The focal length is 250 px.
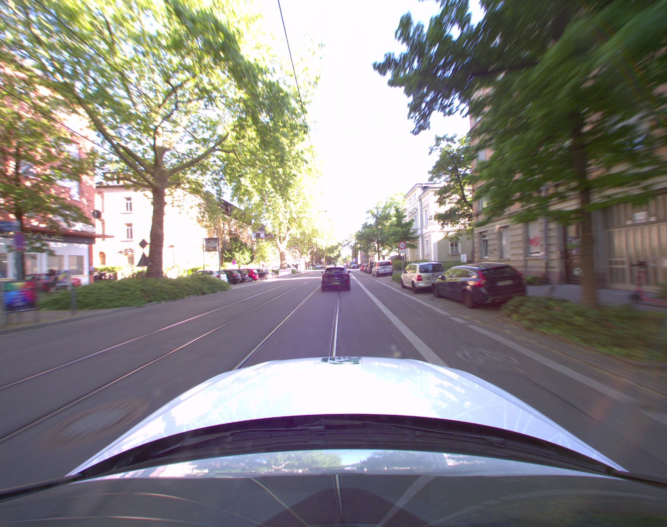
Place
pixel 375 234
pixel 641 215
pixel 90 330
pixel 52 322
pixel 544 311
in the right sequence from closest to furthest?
pixel 544 311 → pixel 90 330 → pixel 52 322 → pixel 641 215 → pixel 375 234

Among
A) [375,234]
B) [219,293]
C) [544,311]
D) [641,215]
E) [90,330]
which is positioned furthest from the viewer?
[375,234]

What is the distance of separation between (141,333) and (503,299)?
1028 centimetres

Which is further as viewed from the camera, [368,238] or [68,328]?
[368,238]

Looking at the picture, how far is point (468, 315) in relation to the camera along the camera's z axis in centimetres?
779

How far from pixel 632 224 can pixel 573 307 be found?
7.56 m

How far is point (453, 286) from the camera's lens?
382 inches

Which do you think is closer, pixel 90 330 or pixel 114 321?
pixel 90 330

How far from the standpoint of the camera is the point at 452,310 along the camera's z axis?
874 centimetres

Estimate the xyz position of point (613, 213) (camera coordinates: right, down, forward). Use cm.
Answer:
(1118, -193, 1015)

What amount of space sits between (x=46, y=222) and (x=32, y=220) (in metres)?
4.56

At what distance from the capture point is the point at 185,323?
7068 mm

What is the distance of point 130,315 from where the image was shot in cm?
875

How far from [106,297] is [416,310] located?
12.2 metres

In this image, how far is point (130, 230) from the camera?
34.6 metres

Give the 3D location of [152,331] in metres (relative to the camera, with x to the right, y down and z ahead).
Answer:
(-4.71, 1.73, 6.34)

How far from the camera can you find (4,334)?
21.8 ft

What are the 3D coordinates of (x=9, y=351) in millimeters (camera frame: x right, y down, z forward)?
(-6601, 1766, 5014)

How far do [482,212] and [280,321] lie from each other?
725 cm

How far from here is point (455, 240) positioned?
2553 centimetres

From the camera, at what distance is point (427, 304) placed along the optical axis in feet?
32.2

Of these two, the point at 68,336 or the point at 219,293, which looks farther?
the point at 219,293

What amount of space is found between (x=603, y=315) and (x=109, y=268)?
41265mm
